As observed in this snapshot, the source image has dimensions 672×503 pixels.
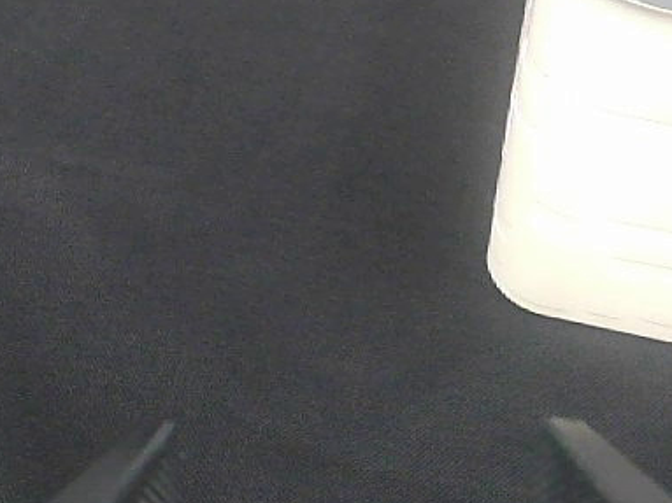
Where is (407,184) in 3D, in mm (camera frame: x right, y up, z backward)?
(40, 38, -492)

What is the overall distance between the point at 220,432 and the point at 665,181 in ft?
0.71

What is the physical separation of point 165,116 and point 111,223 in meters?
0.09

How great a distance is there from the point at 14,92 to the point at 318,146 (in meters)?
0.18

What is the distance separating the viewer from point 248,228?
1.524 ft

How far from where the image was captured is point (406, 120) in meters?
0.53

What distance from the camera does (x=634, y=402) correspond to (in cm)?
41.3

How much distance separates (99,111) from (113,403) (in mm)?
194

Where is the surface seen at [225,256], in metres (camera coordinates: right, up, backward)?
(-0.057, -0.003, -0.452)

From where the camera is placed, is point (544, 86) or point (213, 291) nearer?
point (544, 86)

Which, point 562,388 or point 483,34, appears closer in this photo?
point 562,388

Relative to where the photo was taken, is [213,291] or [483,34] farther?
[483,34]

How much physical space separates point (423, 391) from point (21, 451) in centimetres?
17.8

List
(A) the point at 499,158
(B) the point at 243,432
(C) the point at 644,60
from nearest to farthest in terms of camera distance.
(C) the point at 644,60, (B) the point at 243,432, (A) the point at 499,158

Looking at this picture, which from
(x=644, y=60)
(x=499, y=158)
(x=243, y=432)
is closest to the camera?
(x=644, y=60)

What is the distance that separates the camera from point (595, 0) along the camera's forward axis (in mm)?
299

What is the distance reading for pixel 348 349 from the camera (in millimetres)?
421

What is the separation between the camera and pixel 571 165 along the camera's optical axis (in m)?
0.36

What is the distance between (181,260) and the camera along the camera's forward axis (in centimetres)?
44.8

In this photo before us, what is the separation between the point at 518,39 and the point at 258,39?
17.1 cm

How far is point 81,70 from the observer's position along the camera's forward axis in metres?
0.53

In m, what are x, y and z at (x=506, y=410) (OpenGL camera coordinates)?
(0.079, -0.074, -0.405)

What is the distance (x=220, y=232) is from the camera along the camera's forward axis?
0.46m
